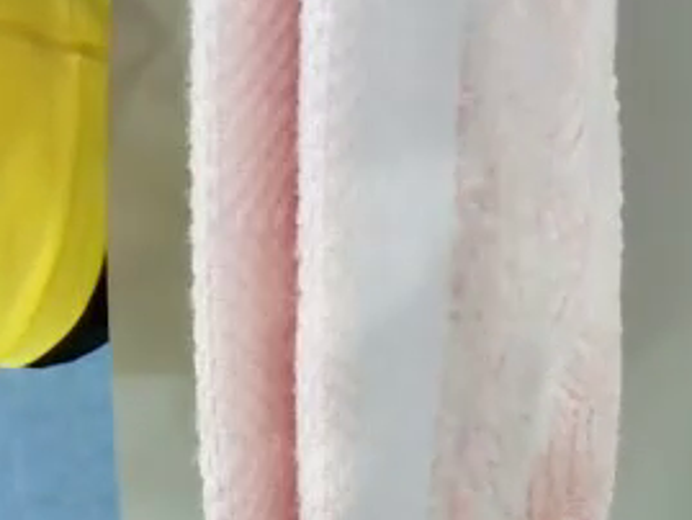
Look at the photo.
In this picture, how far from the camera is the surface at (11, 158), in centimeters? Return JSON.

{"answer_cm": 52}

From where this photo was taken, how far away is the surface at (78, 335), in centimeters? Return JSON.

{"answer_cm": 68}

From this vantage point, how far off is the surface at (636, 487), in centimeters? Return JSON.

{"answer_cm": 47}

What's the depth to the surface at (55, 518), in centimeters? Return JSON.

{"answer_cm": 169}

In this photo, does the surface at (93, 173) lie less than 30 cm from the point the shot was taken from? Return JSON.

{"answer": false}

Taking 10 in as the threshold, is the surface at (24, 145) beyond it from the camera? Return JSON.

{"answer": true}

